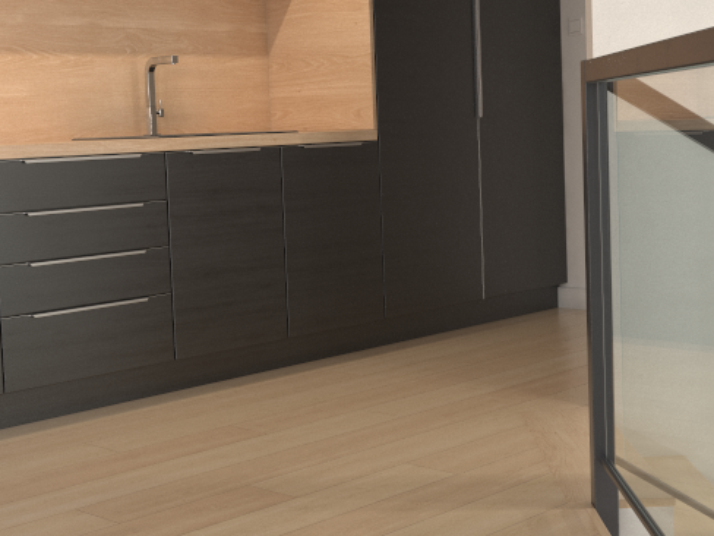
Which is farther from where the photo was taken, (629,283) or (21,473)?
(21,473)

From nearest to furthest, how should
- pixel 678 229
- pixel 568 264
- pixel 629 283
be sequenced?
pixel 678 229 < pixel 629 283 < pixel 568 264

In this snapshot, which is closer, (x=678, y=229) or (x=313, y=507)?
(x=678, y=229)

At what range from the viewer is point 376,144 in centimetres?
496

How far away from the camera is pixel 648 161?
2.31 meters

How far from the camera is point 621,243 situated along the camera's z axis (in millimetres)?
2599

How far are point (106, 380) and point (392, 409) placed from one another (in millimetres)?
943

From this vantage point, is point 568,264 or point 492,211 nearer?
point 492,211

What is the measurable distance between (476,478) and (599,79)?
3.56 ft

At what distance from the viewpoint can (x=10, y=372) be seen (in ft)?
12.9

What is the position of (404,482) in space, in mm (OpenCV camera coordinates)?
(118, 524, 3197)

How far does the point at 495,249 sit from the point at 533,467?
2306mm

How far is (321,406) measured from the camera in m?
4.08

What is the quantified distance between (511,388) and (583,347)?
760 mm

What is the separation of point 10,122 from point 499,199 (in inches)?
81.1

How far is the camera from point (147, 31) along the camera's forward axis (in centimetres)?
490

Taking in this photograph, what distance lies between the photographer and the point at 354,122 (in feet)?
16.5

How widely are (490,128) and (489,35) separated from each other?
39 cm

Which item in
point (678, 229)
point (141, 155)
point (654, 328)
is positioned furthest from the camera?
point (141, 155)

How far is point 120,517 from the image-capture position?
3025 mm

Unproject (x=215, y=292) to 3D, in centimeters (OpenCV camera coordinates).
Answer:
(-48, 8, 445)

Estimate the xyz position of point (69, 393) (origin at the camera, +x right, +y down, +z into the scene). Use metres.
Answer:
(-0.90, 0.39, 4.13)

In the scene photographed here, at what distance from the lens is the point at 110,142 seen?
412cm
